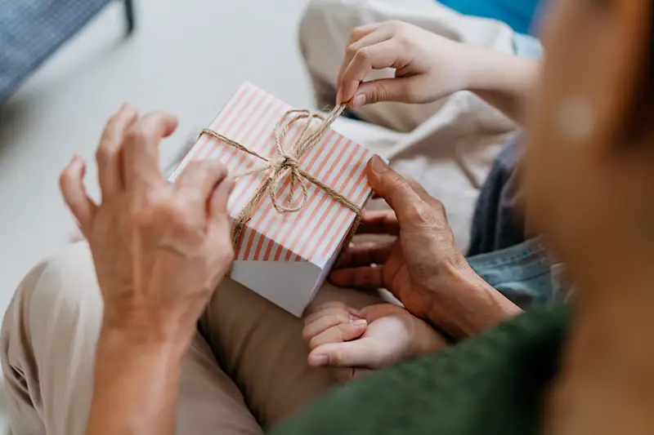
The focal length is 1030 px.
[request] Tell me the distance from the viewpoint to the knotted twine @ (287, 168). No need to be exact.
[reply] Close to 69 centimeters.
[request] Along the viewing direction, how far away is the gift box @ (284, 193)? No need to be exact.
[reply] Its depth is about 69 centimeters.
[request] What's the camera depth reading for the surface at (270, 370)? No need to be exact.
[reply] It's 73 centimeters away.
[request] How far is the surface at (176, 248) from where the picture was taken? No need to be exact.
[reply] It's 61 centimeters away.
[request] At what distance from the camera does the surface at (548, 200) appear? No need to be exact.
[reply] It's about 40 centimeters away.
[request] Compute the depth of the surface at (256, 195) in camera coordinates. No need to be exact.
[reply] The depth is 68 centimeters.
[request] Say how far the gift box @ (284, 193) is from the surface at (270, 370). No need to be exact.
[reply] Somewhere around 13 centimeters.
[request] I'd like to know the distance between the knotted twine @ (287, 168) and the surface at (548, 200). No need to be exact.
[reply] That's roughly 31 centimeters.
